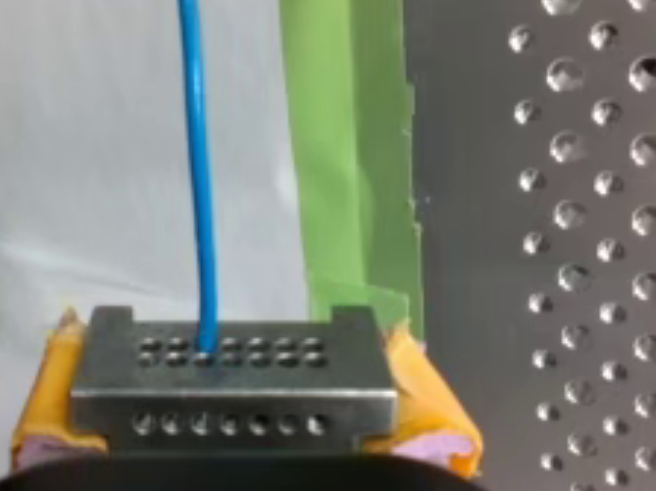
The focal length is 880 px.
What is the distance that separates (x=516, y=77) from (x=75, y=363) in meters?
0.164

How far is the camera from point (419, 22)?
0.823 feet

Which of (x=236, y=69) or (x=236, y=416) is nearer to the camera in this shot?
(x=236, y=416)

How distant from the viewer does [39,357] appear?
18.33 inches

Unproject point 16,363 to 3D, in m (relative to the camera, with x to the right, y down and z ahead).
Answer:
(-0.176, 0.067, 0.485)

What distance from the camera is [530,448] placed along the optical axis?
304mm

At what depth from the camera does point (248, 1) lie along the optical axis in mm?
276

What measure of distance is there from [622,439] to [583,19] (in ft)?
0.427

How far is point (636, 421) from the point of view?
11.00 inches

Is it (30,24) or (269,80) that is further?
(30,24)

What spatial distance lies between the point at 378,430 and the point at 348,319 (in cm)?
1.8

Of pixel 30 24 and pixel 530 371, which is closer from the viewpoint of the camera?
pixel 530 371

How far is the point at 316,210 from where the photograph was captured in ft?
0.984

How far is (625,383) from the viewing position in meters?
0.275

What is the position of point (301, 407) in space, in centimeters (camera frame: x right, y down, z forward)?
(-0.3, 2.0, 10.9)

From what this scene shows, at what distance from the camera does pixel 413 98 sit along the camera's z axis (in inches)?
10.34

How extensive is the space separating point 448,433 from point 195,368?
33mm
